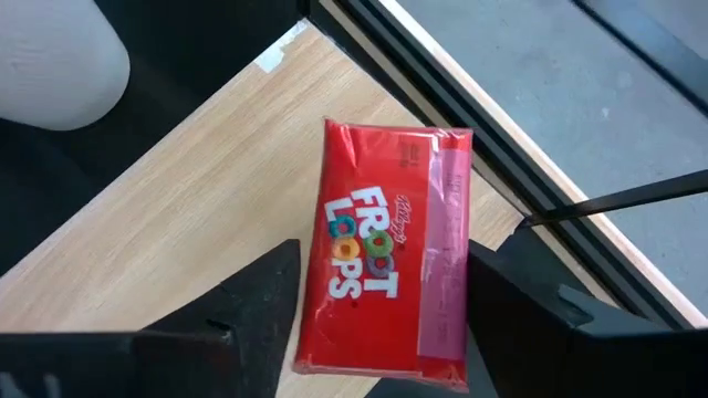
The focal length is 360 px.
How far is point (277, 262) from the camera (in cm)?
8.6
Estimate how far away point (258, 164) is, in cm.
22.4
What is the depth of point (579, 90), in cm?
115.6
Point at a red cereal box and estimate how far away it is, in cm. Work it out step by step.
Position in the image: (382, 327)
Opposite edges: (380, 376), (407, 127)
Apparent span = sqrt((407 - 380)**2 + (376 - 127)**2) = 250 px
Real span ~ 6.8 cm
Depth = focal length * real span / apparent span = 360 * 6.8 / 250 = 9.8 cm
